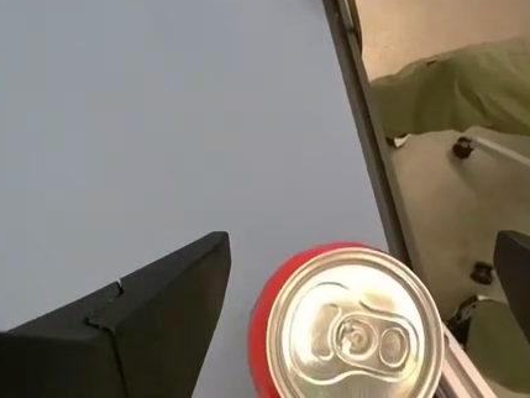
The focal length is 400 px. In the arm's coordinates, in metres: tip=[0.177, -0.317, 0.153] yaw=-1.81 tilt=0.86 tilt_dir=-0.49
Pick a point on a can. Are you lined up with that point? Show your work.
Can: pixel (345, 329)
Where the gripper would land, going straight down: (331, 276)
Offset right in the picture ≈ 0.001 m
Offset up in the picture ≈ -0.018 m
Picture right, in the arm's axes = (cos(yaw), sin(yaw)) = (cos(-1.81), sin(-1.81)) = (-0.237, -0.972)
Picture up, in the arm's axes = (-sin(yaw), cos(yaw)) = (0.972, -0.237)
Move = offset right · picture right + offset up · picture up = 0.001 · (-0.237, -0.972) + (-0.018) · (0.972, -0.237) = (-0.018, 0.003) m
Target = tip + move = (0.177, -0.317) + (-0.018, 0.003) = (0.159, -0.314) m
Length of the move = √((-0.018)² + 0.003²) = 0.018 m
Lined up (within 0.02 m)? 0.018 < 0.02, so yes
